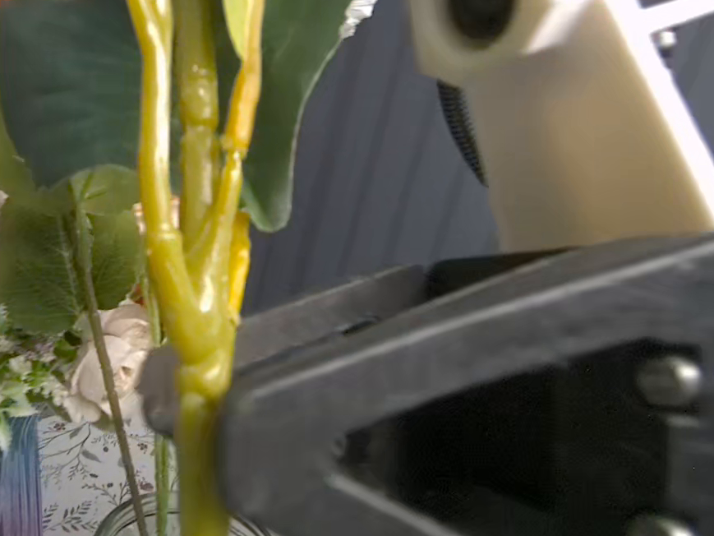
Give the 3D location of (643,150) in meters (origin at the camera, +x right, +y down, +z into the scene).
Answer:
(0.047, -0.019, 0.115)

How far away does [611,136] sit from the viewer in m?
0.12

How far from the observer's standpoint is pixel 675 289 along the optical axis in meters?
0.09

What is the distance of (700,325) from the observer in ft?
0.31

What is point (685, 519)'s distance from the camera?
3.75 inches

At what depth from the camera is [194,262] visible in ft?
0.26

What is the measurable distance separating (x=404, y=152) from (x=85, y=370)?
0.56 metres

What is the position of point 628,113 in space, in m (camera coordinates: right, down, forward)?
(0.045, -0.026, 0.116)

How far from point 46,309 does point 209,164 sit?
17.1 cm

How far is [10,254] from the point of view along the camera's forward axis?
7.81 inches

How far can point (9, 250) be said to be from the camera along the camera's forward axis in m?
0.20

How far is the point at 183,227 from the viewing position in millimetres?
82

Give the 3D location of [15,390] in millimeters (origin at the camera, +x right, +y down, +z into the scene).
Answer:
(-162, 55, 230)

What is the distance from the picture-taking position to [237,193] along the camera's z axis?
3.36 inches
